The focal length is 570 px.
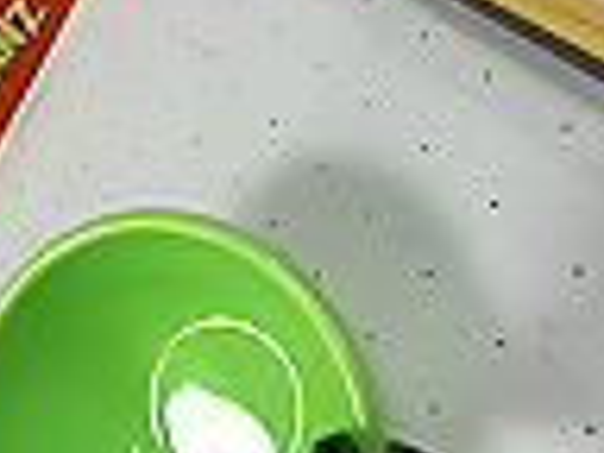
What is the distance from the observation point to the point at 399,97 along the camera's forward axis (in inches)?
6.88

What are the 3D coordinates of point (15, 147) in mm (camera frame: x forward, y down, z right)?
(301, -43, -156)

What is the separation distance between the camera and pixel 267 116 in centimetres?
20.4

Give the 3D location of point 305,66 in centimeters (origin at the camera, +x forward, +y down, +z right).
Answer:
(19.7, -5.6, 0.1)

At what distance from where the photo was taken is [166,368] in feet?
0.584

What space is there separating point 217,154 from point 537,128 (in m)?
0.114

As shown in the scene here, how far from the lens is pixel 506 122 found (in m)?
0.155

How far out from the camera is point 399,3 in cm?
17.9

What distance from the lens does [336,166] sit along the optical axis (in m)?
0.184

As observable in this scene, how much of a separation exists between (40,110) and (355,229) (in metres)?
0.202

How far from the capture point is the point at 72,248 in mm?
144

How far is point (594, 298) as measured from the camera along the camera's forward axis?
0.450 feet

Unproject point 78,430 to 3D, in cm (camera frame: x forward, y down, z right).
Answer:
(16.9, 6.1, -6.7)

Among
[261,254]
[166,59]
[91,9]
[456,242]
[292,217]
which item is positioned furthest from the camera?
[91,9]

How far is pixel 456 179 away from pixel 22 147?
0.783ft

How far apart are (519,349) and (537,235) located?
0.094 ft

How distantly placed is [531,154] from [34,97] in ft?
0.840

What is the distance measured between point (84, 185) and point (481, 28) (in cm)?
18.4

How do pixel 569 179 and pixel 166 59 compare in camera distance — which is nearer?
pixel 569 179

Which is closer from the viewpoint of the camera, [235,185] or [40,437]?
[40,437]

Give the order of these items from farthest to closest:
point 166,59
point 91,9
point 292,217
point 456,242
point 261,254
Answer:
point 91,9, point 166,59, point 292,217, point 456,242, point 261,254

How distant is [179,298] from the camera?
0.537 ft

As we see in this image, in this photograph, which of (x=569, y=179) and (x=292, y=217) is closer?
(x=569, y=179)
